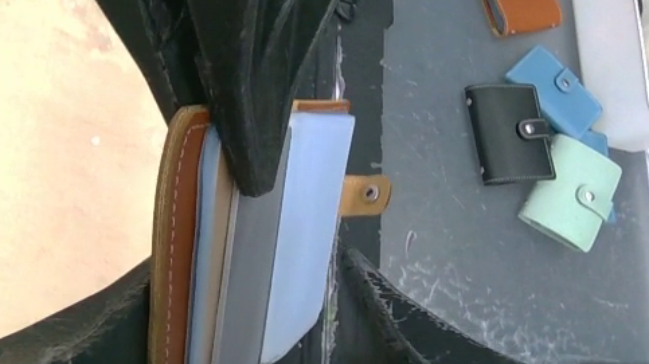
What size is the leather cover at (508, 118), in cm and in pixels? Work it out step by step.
Real size ≈ 10.2 cm
Edge pixels: (502, 85), (520, 180)
Size in pixels = sqrt((520 - 502)^2 + (180 - 85)^2) = 97 px
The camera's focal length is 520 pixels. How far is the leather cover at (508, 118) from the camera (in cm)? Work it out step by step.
Distance from the camera = focal length * real size / size in pixels = 520 * 10.2 / 97 = 54.7 cm
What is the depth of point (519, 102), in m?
0.542
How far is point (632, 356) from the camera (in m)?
0.563
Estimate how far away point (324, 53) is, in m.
0.486
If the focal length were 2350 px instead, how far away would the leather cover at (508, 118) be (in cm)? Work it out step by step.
Distance from the camera = focal length * real size / size in pixels = 2350 * 10.2 / 97 = 247.1 cm
